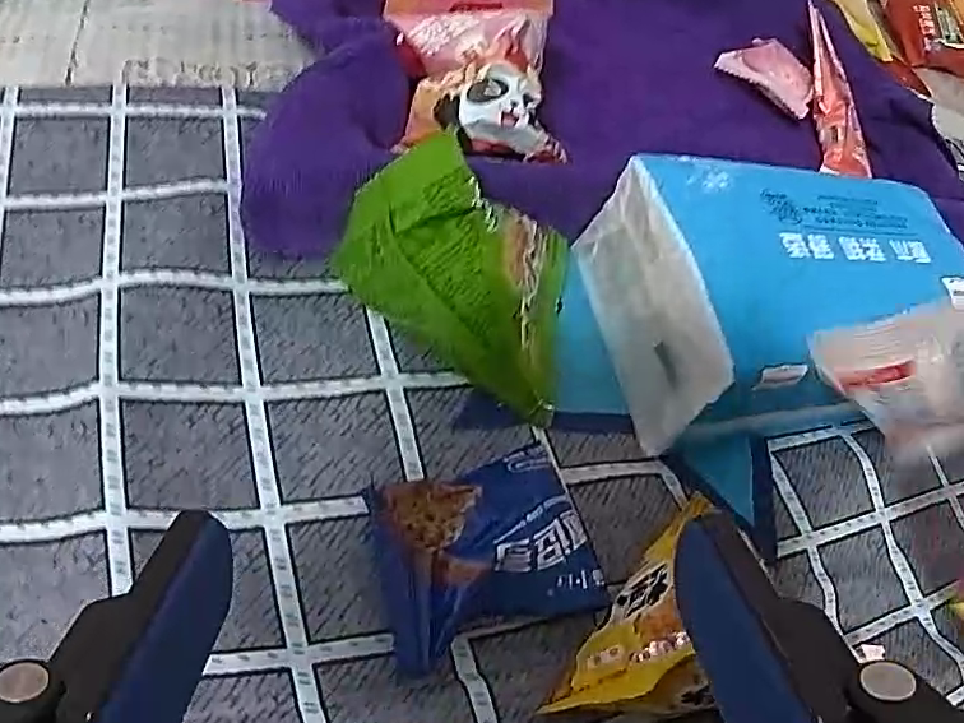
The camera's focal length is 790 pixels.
[request] Using clock directions with 12 straight ahead, is the orange packet at x=946, y=24 nearer 9 o'clock or 3 o'clock for someone in front of the camera facing it?
Options: 9 o'clock | 3 o'clock
[reply] 9 o'clock
[request] Held up as a printed transparency and seen from its printed side, which side of the dark blue snack packet at x=487, y=560 would the orange packet at x=946, y=24 be on, right or left?
Options: right | left
[reply] right
[request] A robot ignoring depth compares the image sizes of the orange packet at x=946, y=24 and the panda-print snack. Would it underestimate or overestimate the true size of the panda-print snack relative to the orange packet at x=946, y=24?
Options: underestimate | overestimate
[reply] overestimate
